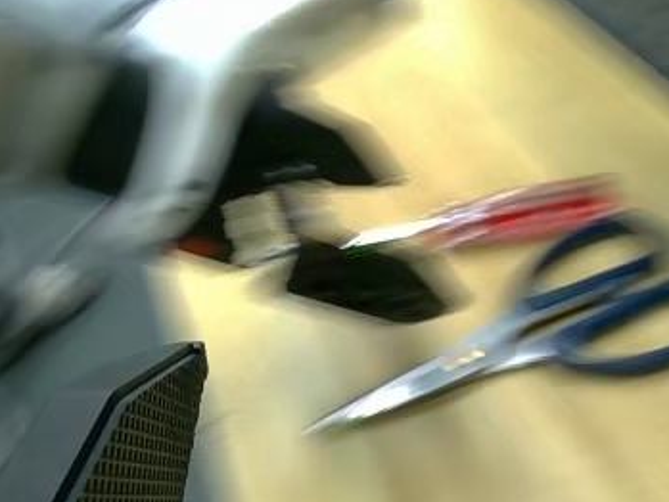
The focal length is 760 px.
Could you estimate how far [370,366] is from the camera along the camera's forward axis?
328mm

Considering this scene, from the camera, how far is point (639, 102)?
43.1 centimetres

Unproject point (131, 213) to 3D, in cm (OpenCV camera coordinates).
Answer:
(-5.9, -1.1, 22.7)

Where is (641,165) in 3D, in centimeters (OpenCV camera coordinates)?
(16.2, -4.5, 39.1)

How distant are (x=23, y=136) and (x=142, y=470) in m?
0.16

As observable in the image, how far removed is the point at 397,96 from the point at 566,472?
276 millimetres

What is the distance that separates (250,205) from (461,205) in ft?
0.56

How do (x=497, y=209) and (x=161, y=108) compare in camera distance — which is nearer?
(x=161, y=108)

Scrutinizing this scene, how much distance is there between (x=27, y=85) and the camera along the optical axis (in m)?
0.21

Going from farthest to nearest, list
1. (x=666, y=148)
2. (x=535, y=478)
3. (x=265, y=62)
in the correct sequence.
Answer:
(x=666, y=148), (x=535, y=478), (x=265, y=62)

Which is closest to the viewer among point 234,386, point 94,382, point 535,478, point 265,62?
point 94,382

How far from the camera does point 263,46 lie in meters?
0.21

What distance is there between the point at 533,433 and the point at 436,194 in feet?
0.51

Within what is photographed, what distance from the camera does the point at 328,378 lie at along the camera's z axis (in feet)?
1.08

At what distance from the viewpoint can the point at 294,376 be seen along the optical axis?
333 millimetres

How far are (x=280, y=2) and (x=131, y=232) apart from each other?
0.256 feet

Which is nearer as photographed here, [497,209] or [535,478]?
[535,478]

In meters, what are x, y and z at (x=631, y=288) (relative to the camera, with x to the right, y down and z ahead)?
(0.134, 0.017, 0.331)

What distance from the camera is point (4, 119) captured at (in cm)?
20.7

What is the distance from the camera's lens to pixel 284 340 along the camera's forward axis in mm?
348

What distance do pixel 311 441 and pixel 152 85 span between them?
15.8cm

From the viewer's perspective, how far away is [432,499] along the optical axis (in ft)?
0.92

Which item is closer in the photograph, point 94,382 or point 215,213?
point 94,382
